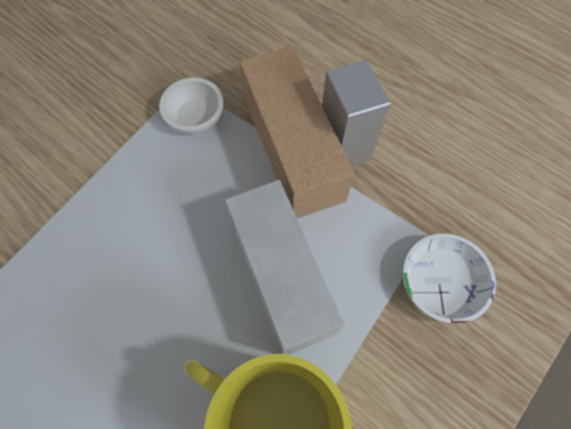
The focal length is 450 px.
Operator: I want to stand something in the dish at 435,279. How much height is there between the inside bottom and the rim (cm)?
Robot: 1.5
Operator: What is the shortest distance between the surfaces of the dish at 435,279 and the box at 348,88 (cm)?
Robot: 9.4
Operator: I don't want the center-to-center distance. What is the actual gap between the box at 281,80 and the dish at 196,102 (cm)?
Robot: 2.2
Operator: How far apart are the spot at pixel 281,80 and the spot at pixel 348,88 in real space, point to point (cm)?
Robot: 7.1
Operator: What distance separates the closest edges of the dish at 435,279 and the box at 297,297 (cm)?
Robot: 6.4
